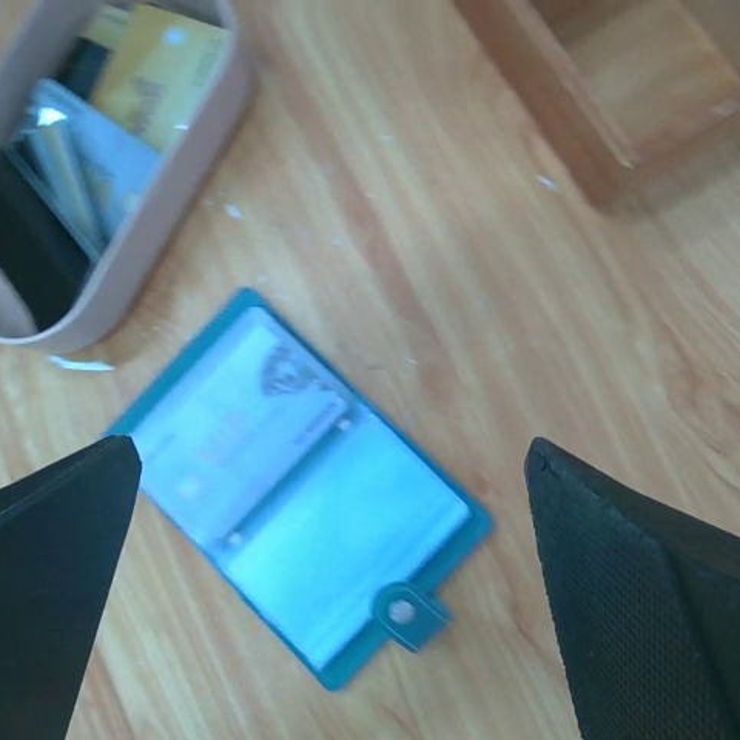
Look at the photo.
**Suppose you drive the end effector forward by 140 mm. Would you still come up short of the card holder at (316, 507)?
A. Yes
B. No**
B.

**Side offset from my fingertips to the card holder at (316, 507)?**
left by 9 mm

